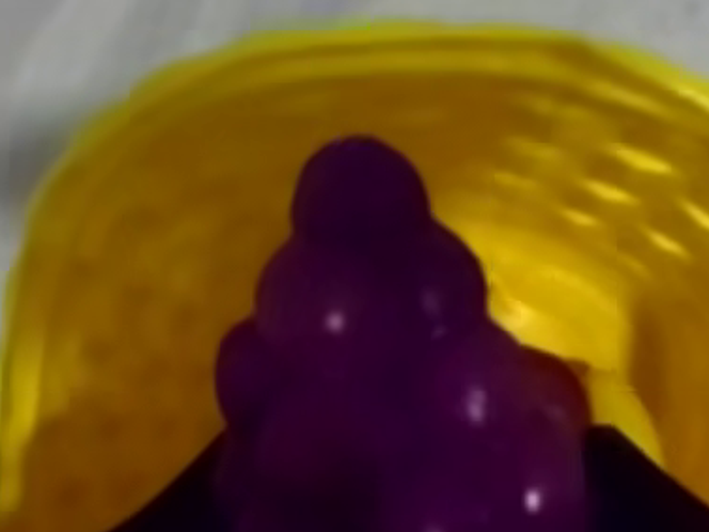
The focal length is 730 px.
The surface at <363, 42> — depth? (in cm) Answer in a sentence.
The surface at <363, 42> appears at a camera distance of 14.1 centimetres.
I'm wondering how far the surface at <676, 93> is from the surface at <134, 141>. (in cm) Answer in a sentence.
The actual distance between the surface at <134, 141> and the surface at <676, 93> is close to 11.3 centimetres.
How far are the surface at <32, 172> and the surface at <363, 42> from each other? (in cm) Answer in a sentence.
The distance separating the surface at <32, 172> and the surface at <363, 42> is roughly 17.3 centimetres.
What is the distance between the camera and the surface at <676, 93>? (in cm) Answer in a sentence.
From the lens, the surface at <676, 93> is about 13.9 centimetres away.
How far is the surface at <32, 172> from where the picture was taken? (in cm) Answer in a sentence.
Relative to the camera, the surface at <32, 172> sits at a depth of 26.0 centimetres.
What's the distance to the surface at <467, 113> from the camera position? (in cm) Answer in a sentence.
From where the picture was taken, the surface at <467, 113> is about 16.3 centimetres away.
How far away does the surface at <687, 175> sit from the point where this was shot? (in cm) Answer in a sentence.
The depth of the surface at <687, 175> is 16.1 centimetres.
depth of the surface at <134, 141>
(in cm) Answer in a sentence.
The surface at <134, 141> appears at a camera distance of 14.2 centimetres.
